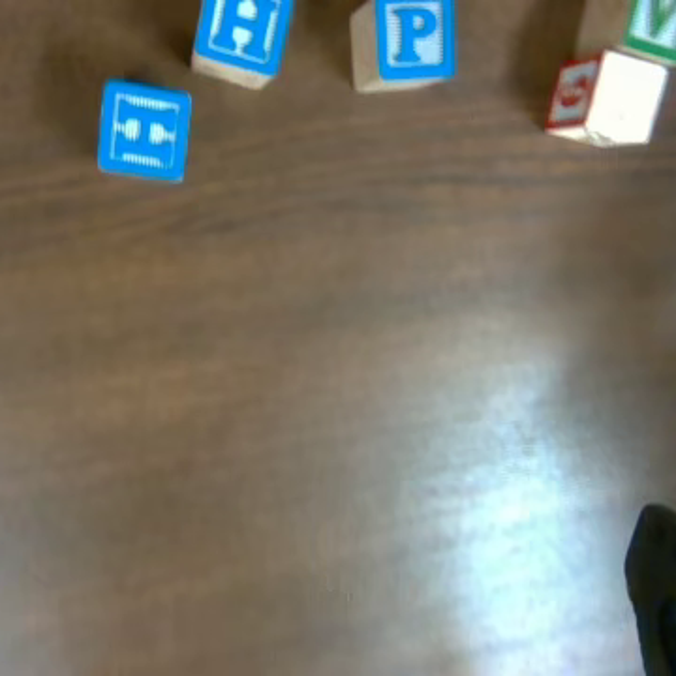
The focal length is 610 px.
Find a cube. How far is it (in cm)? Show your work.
Position in the image: (387, 40)
Edge pixels: (353, 46), (455, 46)
Size in the image = 455 - 353 = 102 px
Real size: about 3.9 cm
Depth = focal length * real size / size in the image = 610 * 3.9 / 102 = 23.3 cm
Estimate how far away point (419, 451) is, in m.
0.304
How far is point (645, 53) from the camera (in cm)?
24.6
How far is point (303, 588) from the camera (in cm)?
30.9
